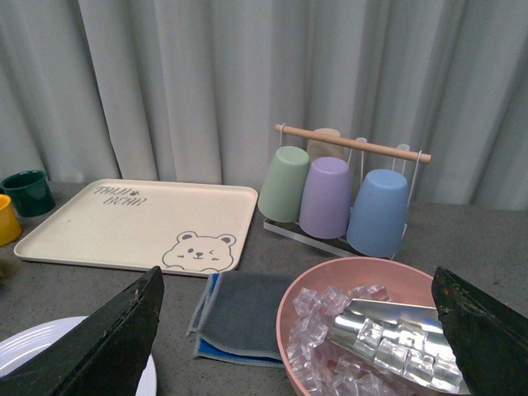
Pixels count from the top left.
distance from camera to the pink bowl at [407, 285] in centimetres? Roughly is fine. Digits only.
37
With respect to the gripper, is the pink bowl at [407, 285] located on the left or on the right?
right
